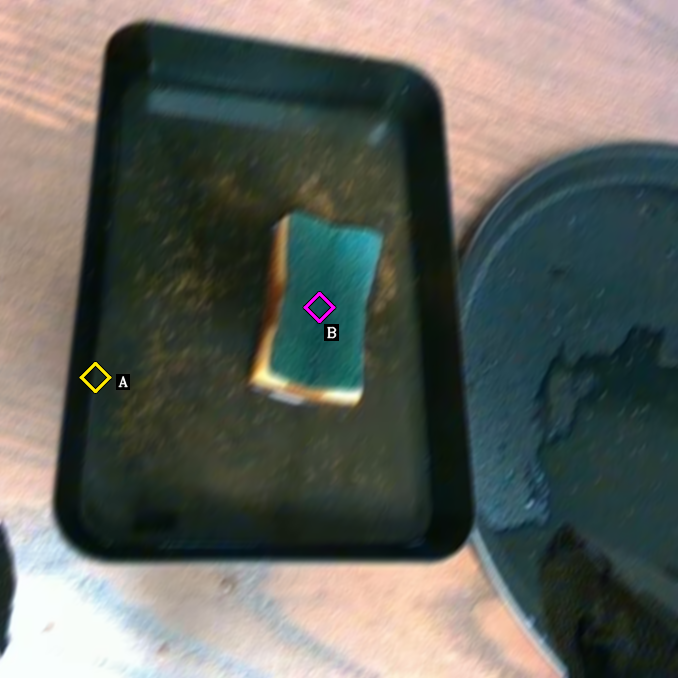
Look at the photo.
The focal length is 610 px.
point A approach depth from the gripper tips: 18.6 cm
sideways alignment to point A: Left by 8.8 cm
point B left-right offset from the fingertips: Right by 2.0 cm
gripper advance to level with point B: 20.7 cm
